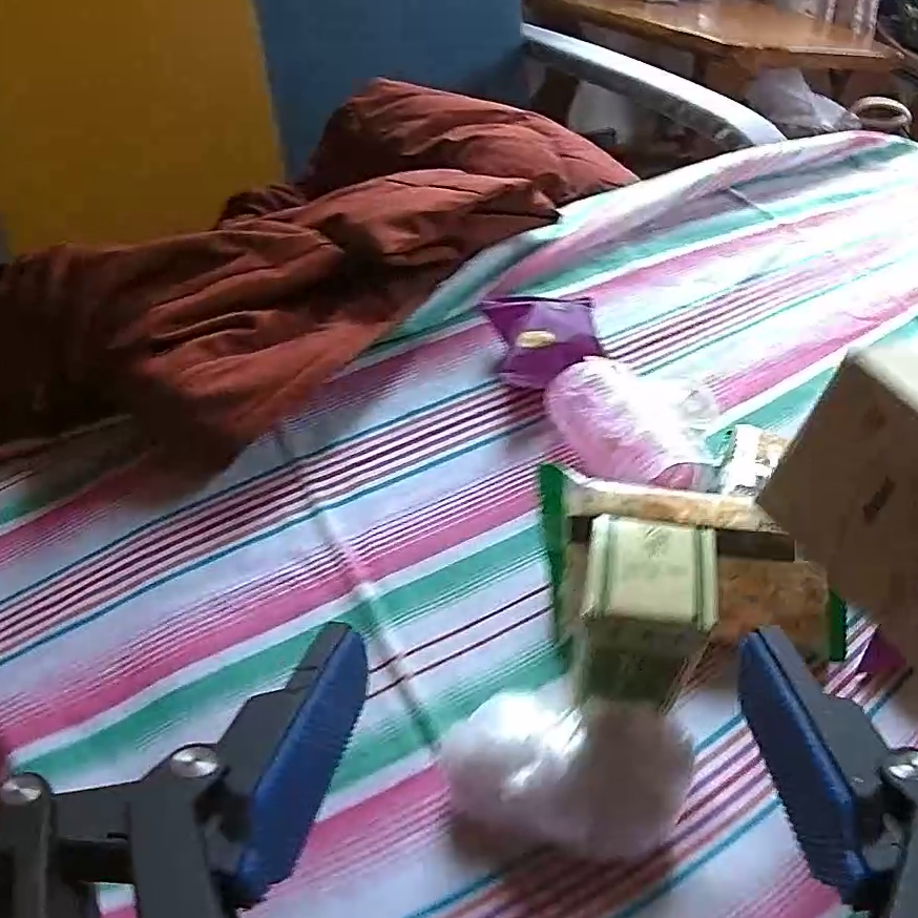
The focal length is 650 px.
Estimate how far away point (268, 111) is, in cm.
66.3
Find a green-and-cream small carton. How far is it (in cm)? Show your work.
Position in the image: (649, 585)
Edge pixels: (581, 606), (714, 624)
Span in the image = sqrt((714 - 581)**2 + (624 - 606)**2) = 134 px
Real span ~ 3.2 cm
Depth = focal length * real span / span in the image = 650 * 3.2 / 134 = 15.5 cm
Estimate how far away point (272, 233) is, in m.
0.285
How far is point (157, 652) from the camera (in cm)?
19.9
